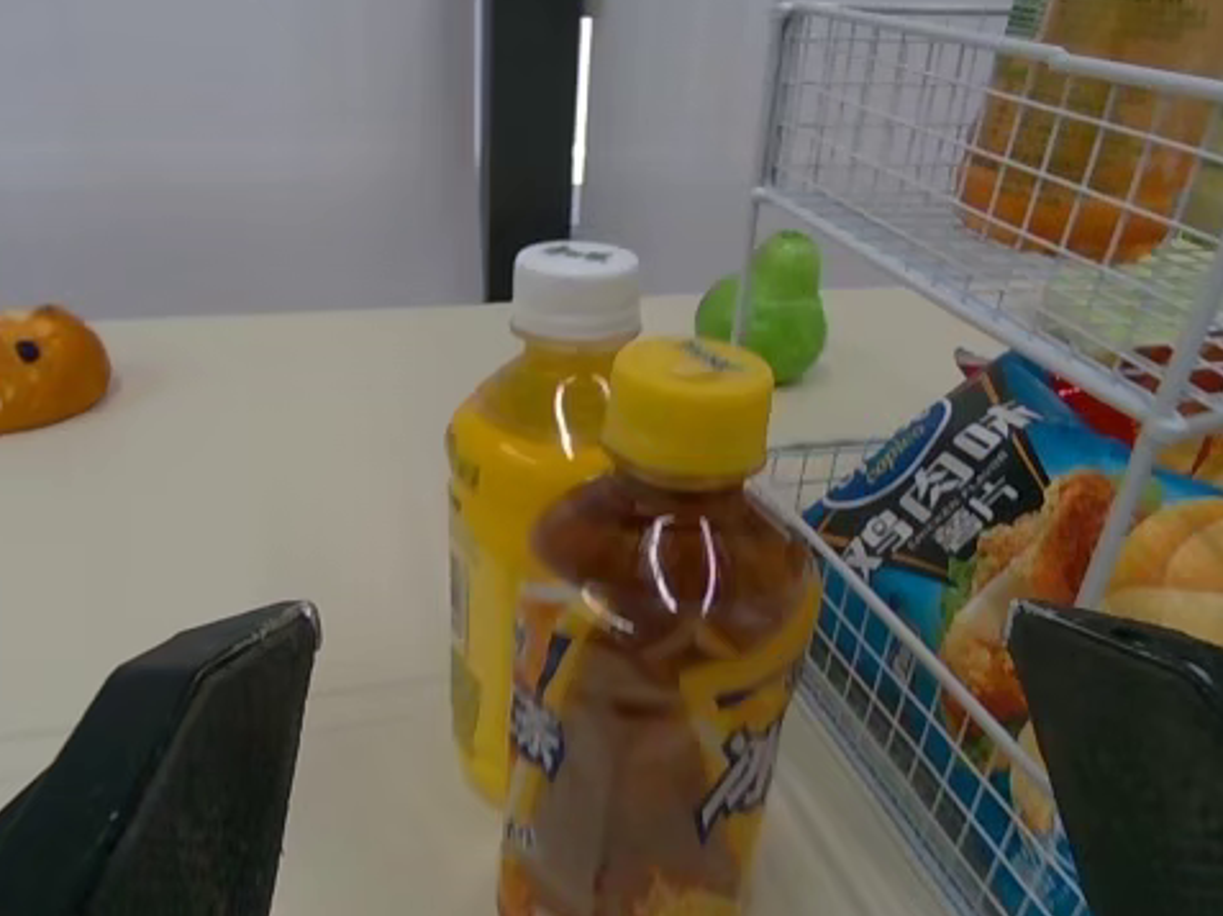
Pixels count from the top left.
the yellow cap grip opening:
1 inch
